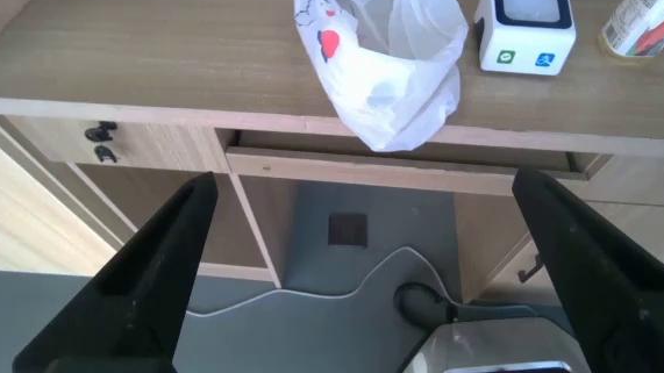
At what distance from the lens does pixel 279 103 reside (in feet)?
1.534

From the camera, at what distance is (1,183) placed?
65.1 centimetres

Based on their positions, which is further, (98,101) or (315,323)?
(315,323)

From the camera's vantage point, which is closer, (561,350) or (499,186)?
(499,186)

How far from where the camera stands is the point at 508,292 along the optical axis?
35.96 inches

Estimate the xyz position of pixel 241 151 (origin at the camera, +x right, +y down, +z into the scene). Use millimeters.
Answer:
(-132, -50, 555)

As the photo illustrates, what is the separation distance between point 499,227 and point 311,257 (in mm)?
532

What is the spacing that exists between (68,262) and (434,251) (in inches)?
39.70

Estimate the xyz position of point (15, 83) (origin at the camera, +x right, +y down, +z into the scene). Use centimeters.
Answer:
(-40.6, -13.3, 48.4)

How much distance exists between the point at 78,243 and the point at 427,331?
0.886m

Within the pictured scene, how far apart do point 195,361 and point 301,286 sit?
334 millimetres

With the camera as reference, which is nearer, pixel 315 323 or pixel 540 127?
pixel 540 127

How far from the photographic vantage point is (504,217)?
791mm

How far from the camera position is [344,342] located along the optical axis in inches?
39.04

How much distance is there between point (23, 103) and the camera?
0.476 meters

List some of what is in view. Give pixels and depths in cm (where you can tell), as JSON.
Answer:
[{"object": "bag", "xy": [380, 52]}, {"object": "scanner", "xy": [526, 26], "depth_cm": 44.8}]

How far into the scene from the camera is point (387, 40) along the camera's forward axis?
0.488 meters

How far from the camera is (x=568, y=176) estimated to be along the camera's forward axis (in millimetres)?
534
